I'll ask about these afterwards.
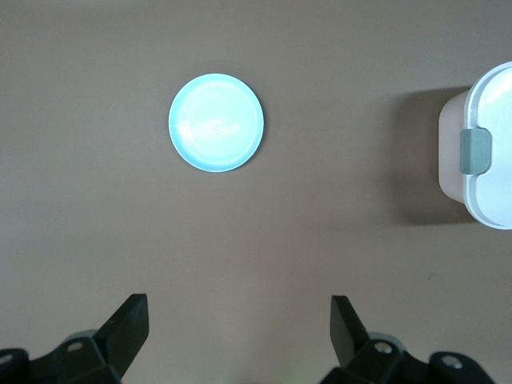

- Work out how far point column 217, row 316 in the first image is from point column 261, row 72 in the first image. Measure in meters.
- It comes to 0.516 m.
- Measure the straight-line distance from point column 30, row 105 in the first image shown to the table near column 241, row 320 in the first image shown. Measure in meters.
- My estimate is 0.627 m.
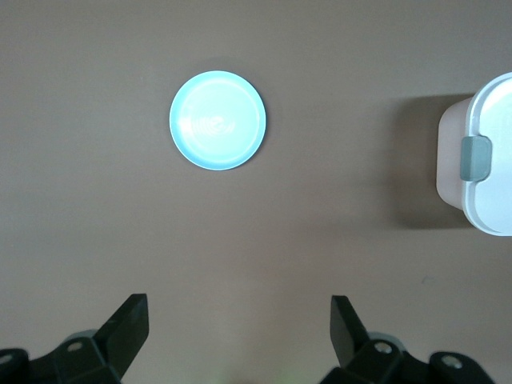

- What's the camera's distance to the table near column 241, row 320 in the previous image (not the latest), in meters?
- Somewhere near 0.672 m.
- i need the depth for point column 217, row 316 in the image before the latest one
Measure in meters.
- 0.674 m from the camera.
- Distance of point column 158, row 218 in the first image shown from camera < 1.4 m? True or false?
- True.
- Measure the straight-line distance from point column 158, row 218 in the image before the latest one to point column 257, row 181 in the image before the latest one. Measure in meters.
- Just about 0.222 m.
